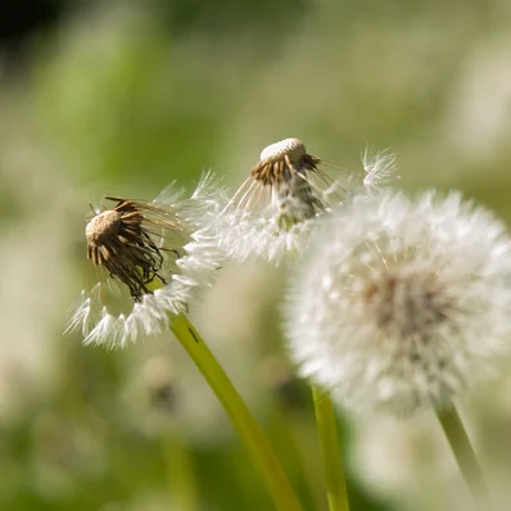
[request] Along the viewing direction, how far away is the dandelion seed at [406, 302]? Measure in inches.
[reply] 12.0 inches
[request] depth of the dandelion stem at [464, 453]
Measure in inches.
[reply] 11.2 inches
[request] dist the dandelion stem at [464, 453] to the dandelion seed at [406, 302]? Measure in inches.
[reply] 1.3 inches
